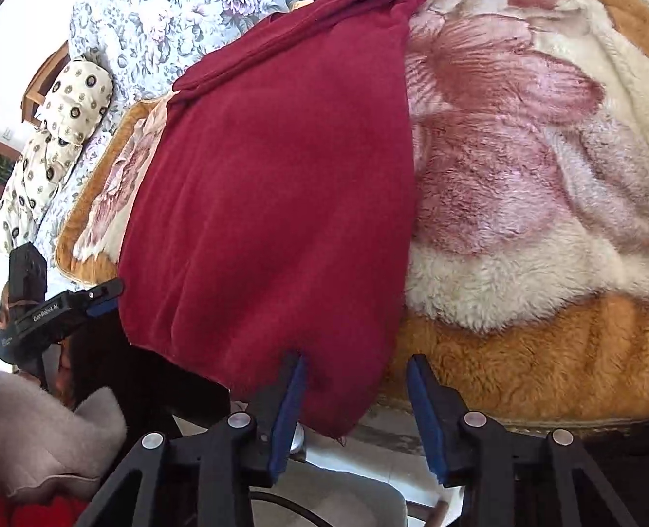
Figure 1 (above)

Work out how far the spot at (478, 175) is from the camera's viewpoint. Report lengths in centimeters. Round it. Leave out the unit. 11
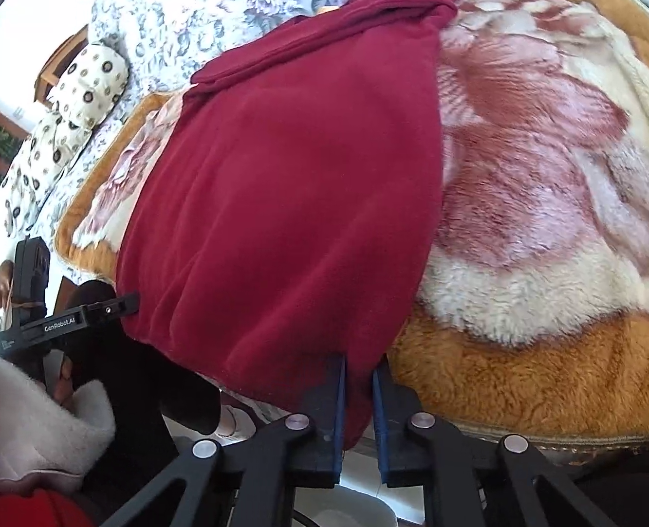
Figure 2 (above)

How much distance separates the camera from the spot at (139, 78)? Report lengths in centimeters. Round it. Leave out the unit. 60
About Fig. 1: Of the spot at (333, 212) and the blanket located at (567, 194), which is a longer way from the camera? spot at (333, 212)
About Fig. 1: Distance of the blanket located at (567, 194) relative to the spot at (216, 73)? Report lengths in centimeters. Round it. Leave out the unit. 40
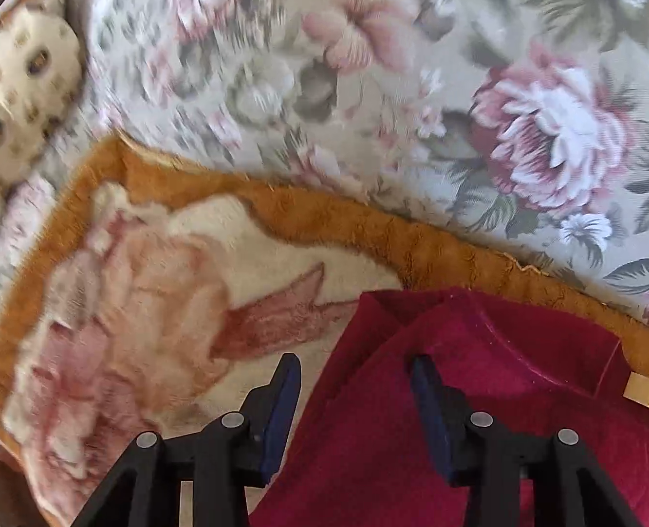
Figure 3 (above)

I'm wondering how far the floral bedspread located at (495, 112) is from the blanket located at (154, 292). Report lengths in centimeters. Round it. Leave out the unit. 25
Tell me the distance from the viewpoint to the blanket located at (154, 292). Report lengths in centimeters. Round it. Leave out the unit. 21
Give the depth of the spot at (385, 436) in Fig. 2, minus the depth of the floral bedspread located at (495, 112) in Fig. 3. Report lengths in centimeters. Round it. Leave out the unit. -4
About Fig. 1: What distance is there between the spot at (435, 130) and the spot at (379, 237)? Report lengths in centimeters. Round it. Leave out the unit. 7
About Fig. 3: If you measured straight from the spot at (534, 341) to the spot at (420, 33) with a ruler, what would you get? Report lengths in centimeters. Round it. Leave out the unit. 16
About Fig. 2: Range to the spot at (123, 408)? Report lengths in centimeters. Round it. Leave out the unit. 26
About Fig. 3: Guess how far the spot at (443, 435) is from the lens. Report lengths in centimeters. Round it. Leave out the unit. 7
